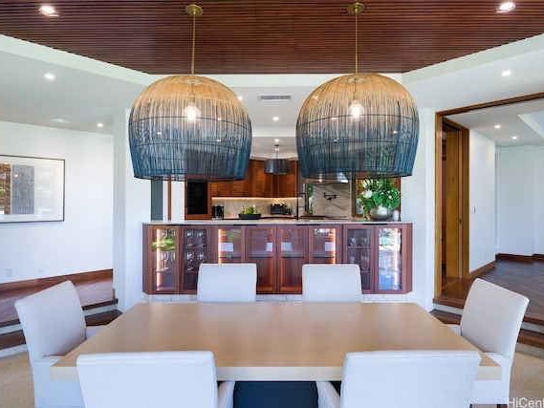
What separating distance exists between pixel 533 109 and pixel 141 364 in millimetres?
5258

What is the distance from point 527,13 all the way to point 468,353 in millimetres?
2517

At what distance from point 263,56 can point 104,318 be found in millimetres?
3560

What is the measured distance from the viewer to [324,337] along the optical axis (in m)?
1.69

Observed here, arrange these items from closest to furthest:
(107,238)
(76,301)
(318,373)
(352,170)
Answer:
(318,373), (352,170), (76,301), (107,238)

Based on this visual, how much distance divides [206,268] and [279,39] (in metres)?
2.00

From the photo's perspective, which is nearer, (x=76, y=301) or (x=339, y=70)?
(x=76, y=301)

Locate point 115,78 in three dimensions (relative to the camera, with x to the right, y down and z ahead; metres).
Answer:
(-1.54, -1.24, 3.26)

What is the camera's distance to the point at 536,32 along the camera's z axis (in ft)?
8.34

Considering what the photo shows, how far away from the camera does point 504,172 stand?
6.98m

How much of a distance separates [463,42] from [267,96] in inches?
77.9

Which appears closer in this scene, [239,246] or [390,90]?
[390,90]

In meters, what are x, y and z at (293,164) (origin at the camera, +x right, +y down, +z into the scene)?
(0.52, -0.96, 7.98)

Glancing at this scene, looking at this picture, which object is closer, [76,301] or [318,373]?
[318,373]

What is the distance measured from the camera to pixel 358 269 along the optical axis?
8.56 ft

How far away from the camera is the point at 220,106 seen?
64.8 inches

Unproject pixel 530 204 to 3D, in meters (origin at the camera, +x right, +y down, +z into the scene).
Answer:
(5.38, 0.02, 6.68)

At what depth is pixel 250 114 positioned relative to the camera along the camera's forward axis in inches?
178

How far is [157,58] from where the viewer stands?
314cm

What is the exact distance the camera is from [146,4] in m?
2.31

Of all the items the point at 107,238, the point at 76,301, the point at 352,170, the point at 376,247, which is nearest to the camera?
the point at 352,170

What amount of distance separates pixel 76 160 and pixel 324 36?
4572 millimetres

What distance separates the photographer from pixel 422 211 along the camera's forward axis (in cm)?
410
